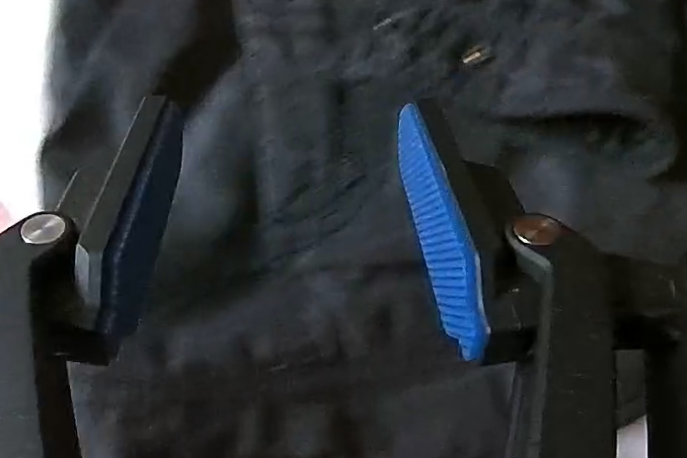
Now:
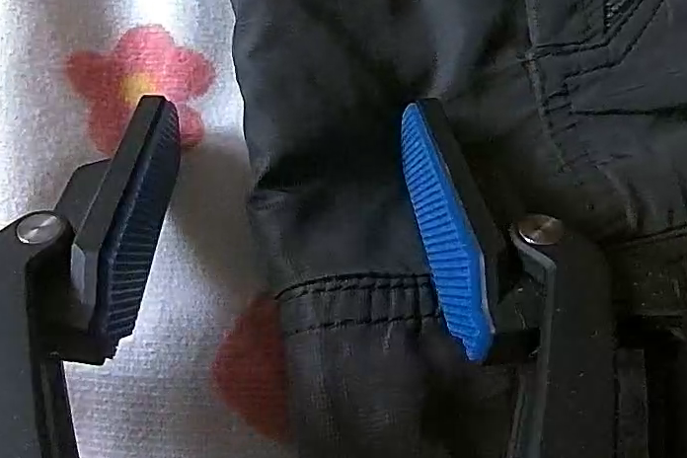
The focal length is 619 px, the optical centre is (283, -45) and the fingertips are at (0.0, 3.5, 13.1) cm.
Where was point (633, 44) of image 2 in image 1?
[357, 213]
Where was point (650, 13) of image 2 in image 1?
[376, 188]
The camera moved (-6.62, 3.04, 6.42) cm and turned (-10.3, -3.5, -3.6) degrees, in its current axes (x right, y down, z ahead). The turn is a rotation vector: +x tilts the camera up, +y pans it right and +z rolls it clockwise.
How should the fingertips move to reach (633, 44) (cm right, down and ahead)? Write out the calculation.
Match in image 1: (357, 213)
Lens distortion: too large to triangulate
Depth ≈ 14.6 cm
Right of the camera ≈ 9.4 cm
Down from the camera ≈ 2.4 cm
From the fingertips = (right, down, depth) − fingertips = (9.4, 2.4, 14.6) − (0.0, 3.5, 13.1) = (9.4, -1.1, 1.5) cm
If I closed now, would that point be between the fingertips? no
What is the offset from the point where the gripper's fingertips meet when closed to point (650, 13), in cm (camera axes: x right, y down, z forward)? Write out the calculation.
Match in image 1: (376, 188)
Lens distortion: too large to triangulate
Depth ≈ 15.2 cm
Right of the camera ≈ 10.4 cm
Down from the camera ≈ 1.6 cm
From the fingertips = (right, down, depth) − fingertips = (10.4, 1.6, 15.2) − (0.0, 3.5, 13.1) = (10.4, -1.9, 2.1) cm
If I closed now, would that point be between the fingertips? no
